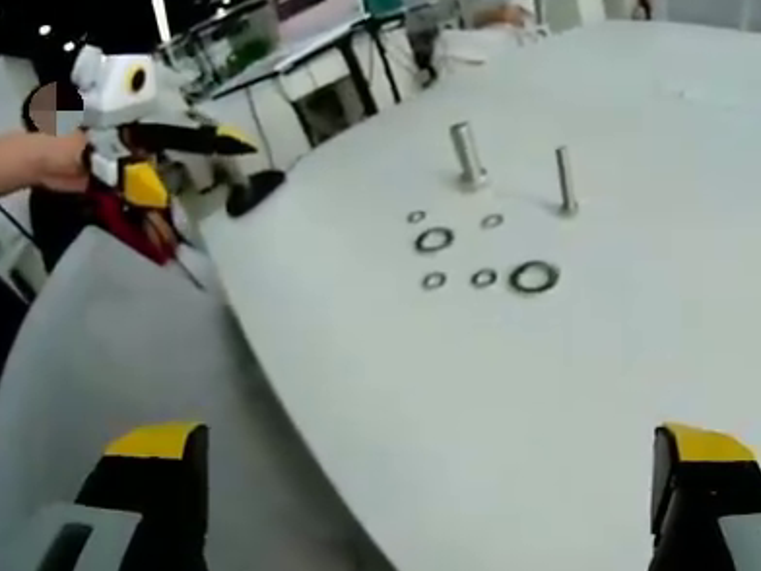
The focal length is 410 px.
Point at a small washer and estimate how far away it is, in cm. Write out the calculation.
Location: (536, 276)
Opposite edges: (509, 276), (558, 276)
Size in pixels = 558 - 509 = 49 px
Real size ≈ 3.5 cm
Distance from the camera = focal length · real size / size in pixels = 410 · 3.5 / 49 = 29.3 cm
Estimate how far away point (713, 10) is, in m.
0.736
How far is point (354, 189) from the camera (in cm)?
50.2
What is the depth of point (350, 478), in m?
0.199
